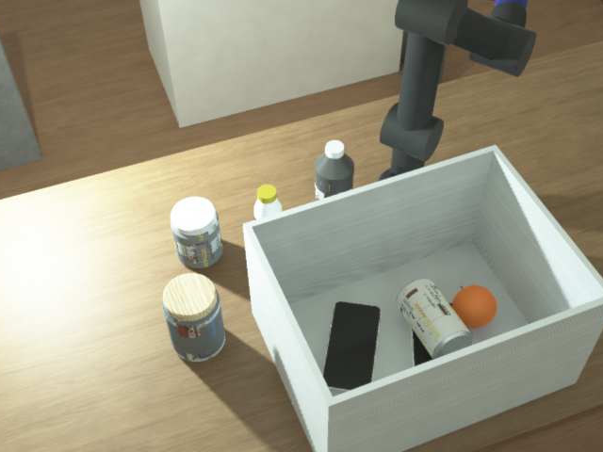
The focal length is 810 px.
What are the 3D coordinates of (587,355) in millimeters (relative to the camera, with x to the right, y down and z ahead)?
(400, 181, 1144)

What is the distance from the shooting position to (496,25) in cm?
122.9

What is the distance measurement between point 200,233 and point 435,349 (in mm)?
406

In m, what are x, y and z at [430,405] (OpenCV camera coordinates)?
(0.167, 0.233, 1.060)

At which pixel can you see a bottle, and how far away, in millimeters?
(333, 171), 1335 millimeters

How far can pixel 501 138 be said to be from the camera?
1.538 m

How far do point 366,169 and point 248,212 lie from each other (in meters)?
0.236

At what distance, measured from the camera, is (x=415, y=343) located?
1.242m

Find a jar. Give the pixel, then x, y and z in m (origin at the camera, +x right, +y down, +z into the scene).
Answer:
(196, 233), at (-0.166, 0.011, 1.279)

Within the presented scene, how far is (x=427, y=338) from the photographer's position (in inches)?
46.49

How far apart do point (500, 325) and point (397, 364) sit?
0.180 meters

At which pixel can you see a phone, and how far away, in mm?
(351, 346), 1240 mm

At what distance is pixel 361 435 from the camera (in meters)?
1.046

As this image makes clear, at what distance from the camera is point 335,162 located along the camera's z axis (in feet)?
4.367

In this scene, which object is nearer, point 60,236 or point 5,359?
point 5,359

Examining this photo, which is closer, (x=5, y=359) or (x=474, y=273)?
(x=5, y=359)

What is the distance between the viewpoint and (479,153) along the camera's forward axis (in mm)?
1207

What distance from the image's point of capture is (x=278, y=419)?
3.855ft

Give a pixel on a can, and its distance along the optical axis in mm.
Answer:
(432,318), 1184 mm

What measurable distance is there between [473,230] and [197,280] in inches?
18.69

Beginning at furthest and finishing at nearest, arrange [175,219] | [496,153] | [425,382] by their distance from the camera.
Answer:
[175,219]
[496,153]
[425,382]
